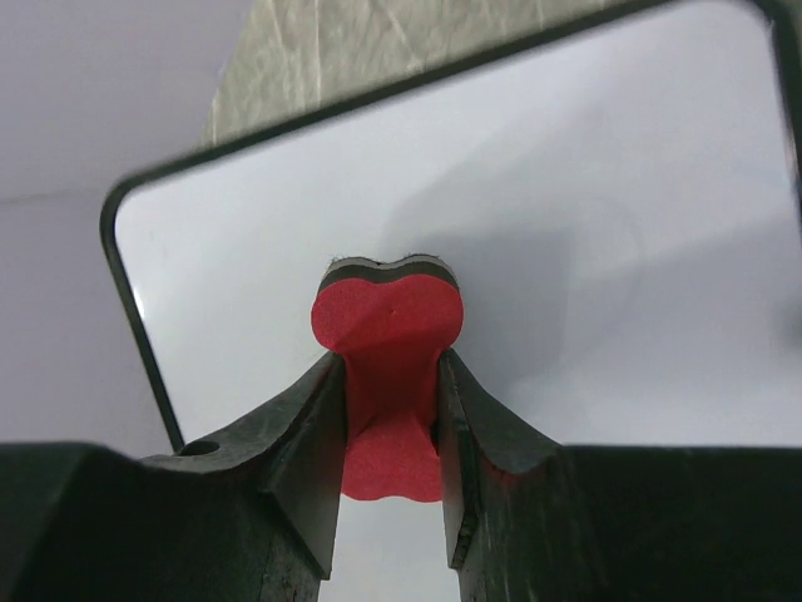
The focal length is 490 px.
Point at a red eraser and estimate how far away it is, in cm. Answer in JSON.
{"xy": [390, 326], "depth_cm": 13.0}
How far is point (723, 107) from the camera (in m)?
0.125
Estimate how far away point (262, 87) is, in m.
0.387
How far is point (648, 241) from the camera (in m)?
0.136
